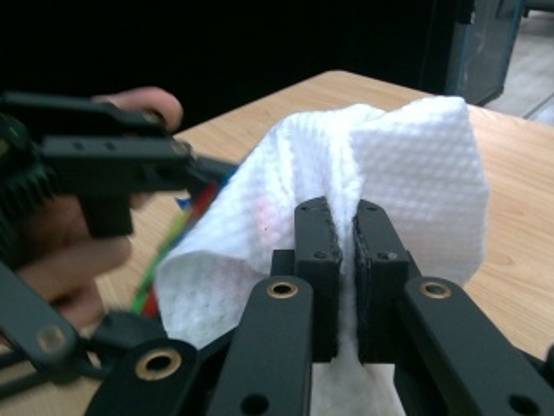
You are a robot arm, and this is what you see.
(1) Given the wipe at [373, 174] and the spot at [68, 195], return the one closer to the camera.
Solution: wipe at [373, 174]
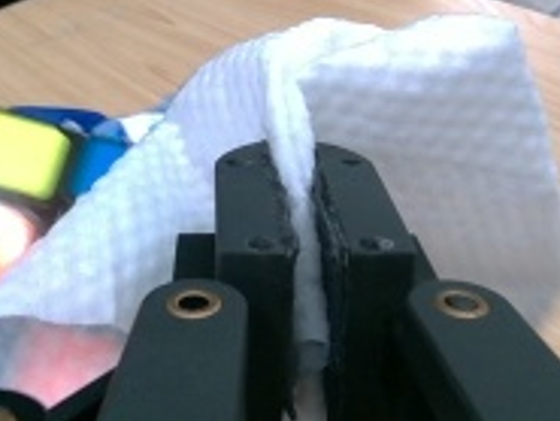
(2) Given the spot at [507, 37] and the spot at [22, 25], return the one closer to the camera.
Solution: spot at [507, 37]
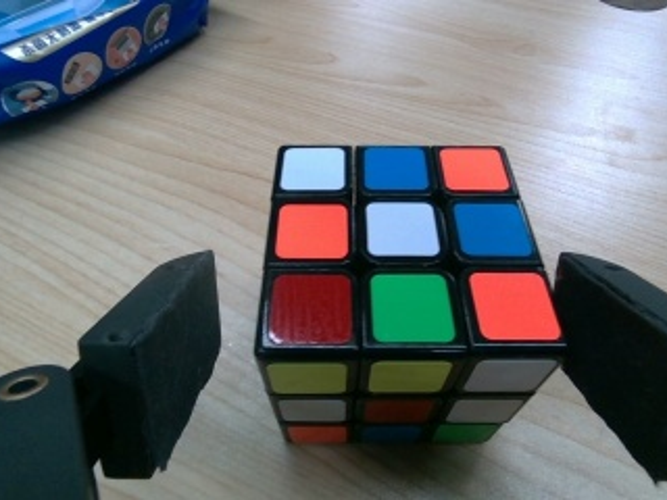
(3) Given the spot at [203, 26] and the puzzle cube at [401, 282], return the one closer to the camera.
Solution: puzzle cube at [401, 282]
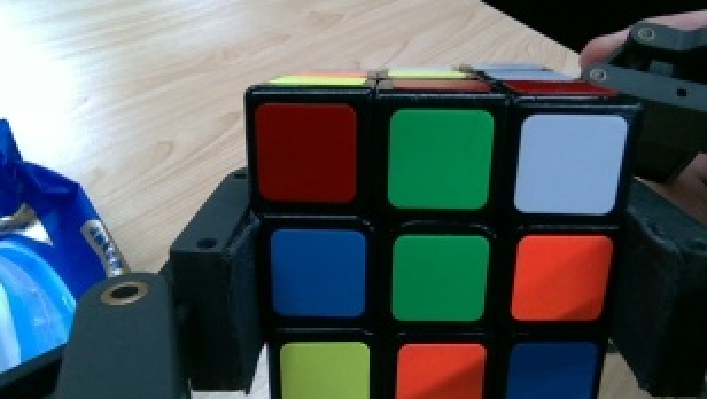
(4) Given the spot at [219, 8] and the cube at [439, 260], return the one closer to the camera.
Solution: cube at [439, 260]
